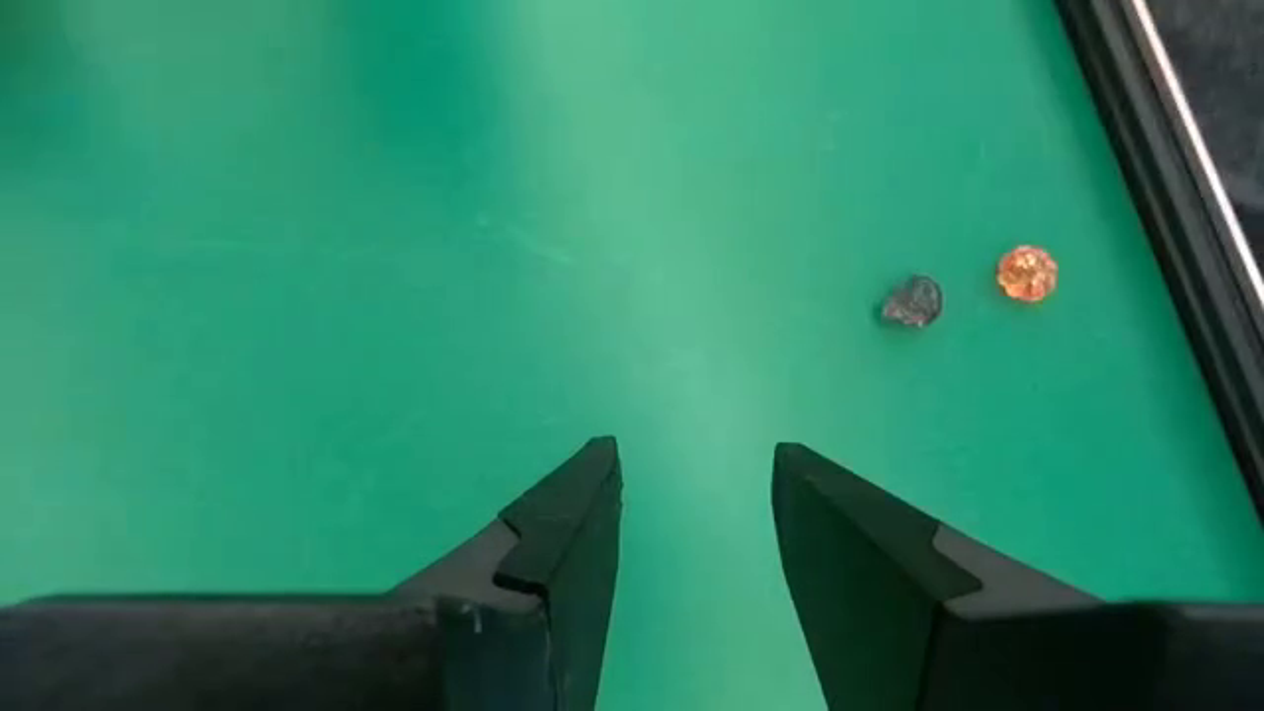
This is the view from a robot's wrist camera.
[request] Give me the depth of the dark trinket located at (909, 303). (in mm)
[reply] ~272 mm.
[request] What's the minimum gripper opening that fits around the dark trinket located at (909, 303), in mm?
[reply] ~25 mm.
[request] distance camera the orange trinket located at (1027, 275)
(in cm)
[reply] ~28.1 cm.
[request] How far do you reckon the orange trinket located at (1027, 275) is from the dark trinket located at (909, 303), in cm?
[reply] ~5.9 cm.
